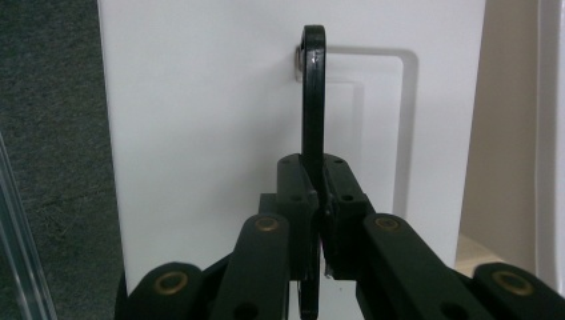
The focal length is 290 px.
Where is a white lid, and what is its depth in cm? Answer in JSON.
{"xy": [200, 100], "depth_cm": 16.6}
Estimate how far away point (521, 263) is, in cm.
17.1
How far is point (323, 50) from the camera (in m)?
0.09
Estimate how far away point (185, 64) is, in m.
0.16
